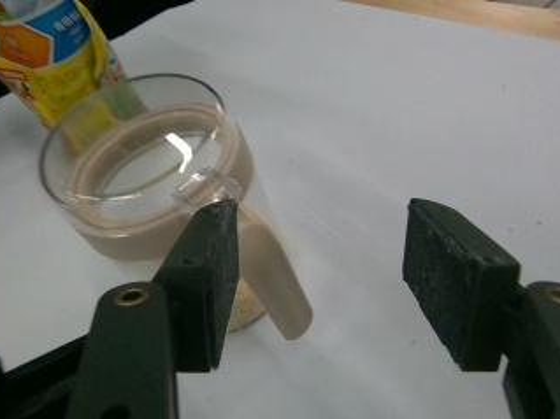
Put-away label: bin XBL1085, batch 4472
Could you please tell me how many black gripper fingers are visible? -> Two
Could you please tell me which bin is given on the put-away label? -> XBL1085
Does the cup near <123, 241> or the spot at <476, 125> sit farther from the camera? -> The spot at <476, 125>.
Can you estimate how far the cup near <123, 241> is from the pouch near <44, 53> in mm? -> 182 mm.
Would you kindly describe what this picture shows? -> A clear container with a beige band and handle stands on a white surface beside a colourful yellow package, with two black gripper fingers in the foreground.
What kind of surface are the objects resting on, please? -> A white tabletop
